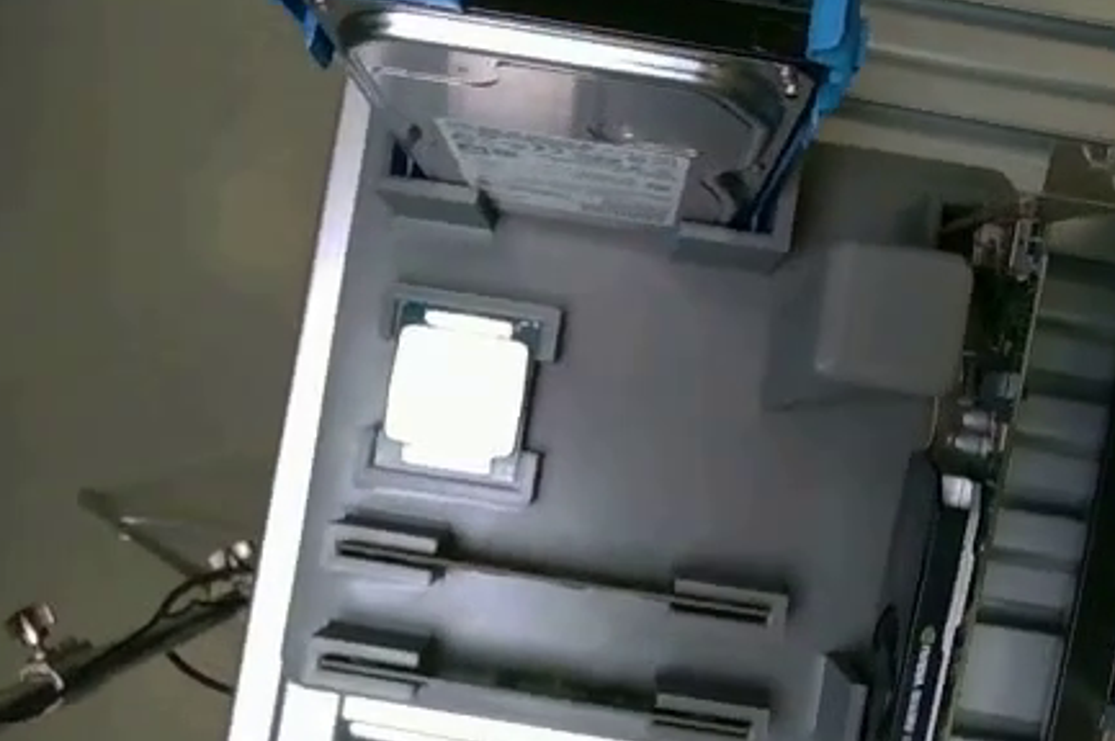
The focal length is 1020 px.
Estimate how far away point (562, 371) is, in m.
0.335
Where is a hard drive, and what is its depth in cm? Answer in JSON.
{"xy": [570, 75], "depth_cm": 19.8}
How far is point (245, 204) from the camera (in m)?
1.202
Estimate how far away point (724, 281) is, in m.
0.334
